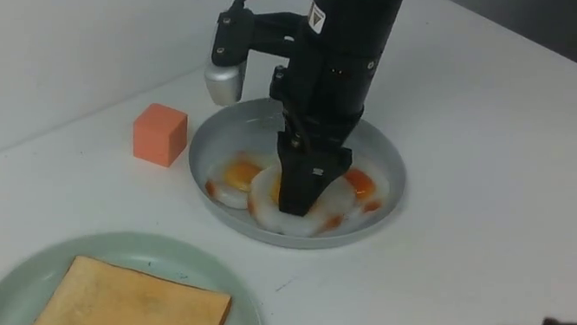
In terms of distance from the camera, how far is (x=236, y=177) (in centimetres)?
65.9

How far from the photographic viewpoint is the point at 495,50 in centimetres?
89.9

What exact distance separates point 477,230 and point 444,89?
21.1 cm

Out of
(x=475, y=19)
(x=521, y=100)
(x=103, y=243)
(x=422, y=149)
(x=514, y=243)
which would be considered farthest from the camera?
(x=475, y=19)

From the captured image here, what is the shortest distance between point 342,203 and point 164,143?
0.16 metres

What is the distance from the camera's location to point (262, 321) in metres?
0.55

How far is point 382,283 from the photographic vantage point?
1.962 feet

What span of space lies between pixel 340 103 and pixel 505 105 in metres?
0.33

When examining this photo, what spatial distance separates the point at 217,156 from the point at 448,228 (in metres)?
0.20

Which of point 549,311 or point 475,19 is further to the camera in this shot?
point 475,19

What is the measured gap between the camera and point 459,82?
32.97 inches

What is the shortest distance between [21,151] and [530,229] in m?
0.44

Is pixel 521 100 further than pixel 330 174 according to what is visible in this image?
Yes

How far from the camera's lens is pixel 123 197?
63.5cm

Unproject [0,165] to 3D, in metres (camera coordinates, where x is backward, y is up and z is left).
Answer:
(-0.646, -0.003, 0.243)

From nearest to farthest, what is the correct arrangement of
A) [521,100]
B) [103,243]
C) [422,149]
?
[103,243] → [422,149] → [521,100]

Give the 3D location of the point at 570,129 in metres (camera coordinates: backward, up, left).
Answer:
(-0.792, 0.032, -0.275)

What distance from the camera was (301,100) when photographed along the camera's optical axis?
550 mm

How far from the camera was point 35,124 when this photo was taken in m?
0.68

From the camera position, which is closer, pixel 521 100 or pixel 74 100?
pixel 74 100

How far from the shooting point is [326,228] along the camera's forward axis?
2.071 feet

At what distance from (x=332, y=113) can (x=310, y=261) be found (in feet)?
0.41

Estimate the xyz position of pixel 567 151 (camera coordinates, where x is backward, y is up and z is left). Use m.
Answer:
(-0.764, 0.010, -0.264)
